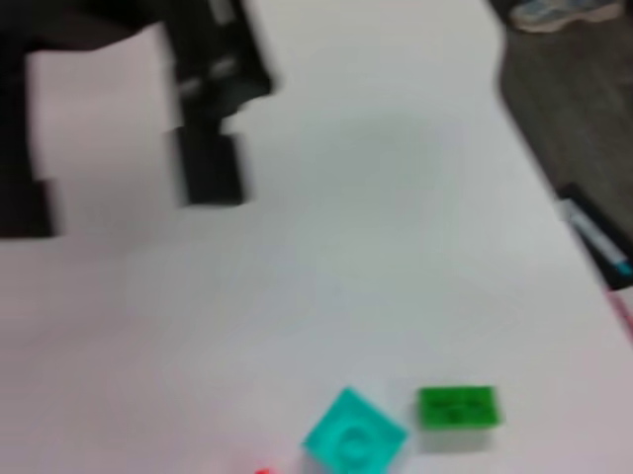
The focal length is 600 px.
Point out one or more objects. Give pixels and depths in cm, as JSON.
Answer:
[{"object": "teal block", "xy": [353, 439], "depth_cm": 24.6}, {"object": "green block", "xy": [455, 408], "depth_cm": 24.8}]

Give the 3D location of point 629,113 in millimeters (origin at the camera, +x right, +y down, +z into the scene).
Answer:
(657, -264, 1252)

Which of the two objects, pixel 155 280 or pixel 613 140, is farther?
pixel 613 140

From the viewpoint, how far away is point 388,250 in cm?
29.3

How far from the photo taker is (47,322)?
276mm

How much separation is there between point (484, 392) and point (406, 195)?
0.106 m

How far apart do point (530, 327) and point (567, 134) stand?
3.507 ft

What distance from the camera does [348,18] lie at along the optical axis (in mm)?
363

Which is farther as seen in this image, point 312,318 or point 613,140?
point 613,140

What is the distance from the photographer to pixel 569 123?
1.239m

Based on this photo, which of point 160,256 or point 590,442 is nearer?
point 590,442

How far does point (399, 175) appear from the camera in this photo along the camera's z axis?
31.3 centimetres

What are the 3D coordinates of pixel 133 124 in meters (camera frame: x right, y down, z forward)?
(-0.095, -0.063, 0.327)

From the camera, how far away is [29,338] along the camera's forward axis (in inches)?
10.75

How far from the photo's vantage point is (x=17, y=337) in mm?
273

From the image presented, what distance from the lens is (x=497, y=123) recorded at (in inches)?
12.90

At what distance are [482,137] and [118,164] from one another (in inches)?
7.57

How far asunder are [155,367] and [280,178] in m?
0.113
